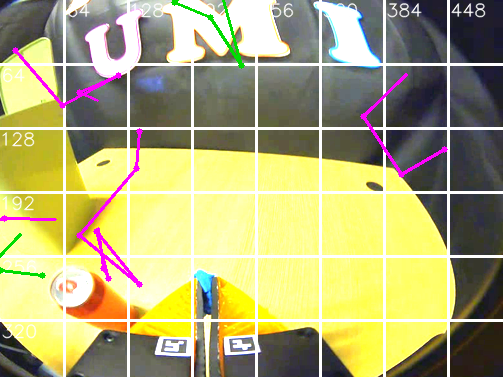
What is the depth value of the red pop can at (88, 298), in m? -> 0.113m
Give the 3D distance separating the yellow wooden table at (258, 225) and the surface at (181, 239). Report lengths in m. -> 0.148m
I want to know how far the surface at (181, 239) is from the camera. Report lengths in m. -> 0.337m
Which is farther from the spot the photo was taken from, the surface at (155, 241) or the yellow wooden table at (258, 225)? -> The yellow wooden table at (258, 225)
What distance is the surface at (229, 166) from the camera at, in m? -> 0.582m
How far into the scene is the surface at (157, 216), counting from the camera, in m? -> 0.385m
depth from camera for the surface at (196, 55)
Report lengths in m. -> 0.482m
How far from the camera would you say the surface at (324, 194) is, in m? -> 0.475m
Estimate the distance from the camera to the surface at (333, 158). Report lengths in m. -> 0.640m
